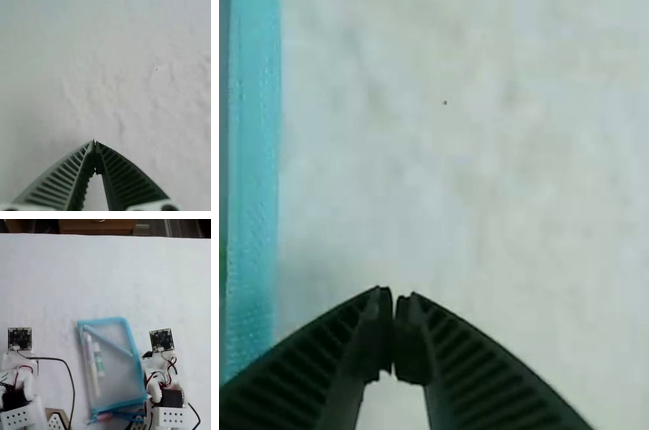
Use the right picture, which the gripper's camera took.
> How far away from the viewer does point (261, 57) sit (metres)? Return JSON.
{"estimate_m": 0.178}
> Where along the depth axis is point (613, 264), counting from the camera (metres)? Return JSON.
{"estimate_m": 0.183}
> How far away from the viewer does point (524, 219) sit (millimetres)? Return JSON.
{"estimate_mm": 183}
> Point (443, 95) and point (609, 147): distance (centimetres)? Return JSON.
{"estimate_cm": 5.6}
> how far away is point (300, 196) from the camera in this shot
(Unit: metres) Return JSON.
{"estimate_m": 0.173}
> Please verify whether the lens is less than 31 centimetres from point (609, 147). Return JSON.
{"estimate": true}
